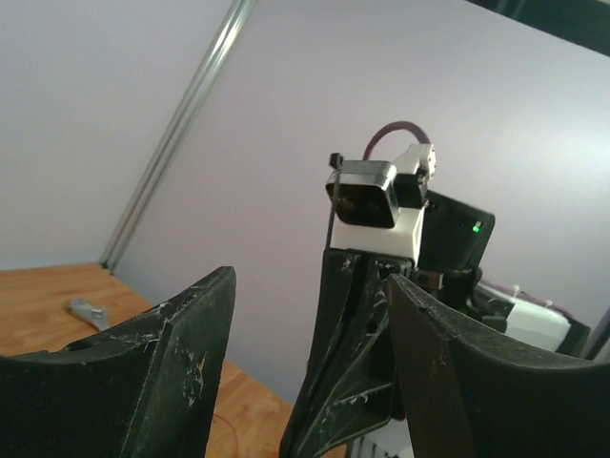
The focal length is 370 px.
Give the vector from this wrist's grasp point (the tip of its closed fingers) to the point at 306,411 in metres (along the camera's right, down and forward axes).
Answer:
(-0.002, 0.072, 0.038)

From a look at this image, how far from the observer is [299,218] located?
0.85 metres

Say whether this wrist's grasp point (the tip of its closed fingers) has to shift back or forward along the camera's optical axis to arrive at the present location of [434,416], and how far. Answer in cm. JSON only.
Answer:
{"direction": "back", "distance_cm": 5.9}

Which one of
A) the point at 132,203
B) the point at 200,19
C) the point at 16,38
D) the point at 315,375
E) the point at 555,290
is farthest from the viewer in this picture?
the point at 132,203

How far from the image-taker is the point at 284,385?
0.84 meters

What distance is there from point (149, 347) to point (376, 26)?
2.956ft

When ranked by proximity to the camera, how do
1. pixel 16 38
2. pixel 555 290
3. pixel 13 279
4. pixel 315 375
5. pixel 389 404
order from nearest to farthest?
pixel 315 375
pixel 389 404
pixel 16 38
pixel 13 279
pixel 555 290

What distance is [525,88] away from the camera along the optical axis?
0.74 metres

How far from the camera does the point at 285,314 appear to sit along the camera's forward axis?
0.85 m

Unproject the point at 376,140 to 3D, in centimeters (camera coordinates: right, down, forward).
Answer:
(14.2, -19.7, 80.2)

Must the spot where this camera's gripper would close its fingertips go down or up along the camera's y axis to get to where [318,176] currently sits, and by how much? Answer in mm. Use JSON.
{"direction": "up", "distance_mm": 143}

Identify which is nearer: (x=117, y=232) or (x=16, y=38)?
(x=16, y=38)

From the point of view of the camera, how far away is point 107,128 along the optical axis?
29.31 inches

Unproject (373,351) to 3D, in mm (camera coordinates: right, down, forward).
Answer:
(35, 67, 208)

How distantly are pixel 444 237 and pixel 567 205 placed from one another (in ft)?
1.93

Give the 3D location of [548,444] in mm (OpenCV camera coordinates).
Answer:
(34, 30, 52)

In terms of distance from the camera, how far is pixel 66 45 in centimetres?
59.1

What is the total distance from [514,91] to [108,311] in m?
0.93

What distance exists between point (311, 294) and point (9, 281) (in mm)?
571

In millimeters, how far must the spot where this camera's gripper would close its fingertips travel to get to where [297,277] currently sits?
700

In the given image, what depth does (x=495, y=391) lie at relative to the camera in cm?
6.0

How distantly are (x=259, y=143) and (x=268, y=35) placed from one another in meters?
0.26

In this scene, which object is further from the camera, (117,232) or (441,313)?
(117,232)

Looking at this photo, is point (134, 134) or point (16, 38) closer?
point (16, 38)

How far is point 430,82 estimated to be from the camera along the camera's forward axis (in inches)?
31.01

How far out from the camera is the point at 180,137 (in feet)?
3.01

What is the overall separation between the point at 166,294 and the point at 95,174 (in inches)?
12.72
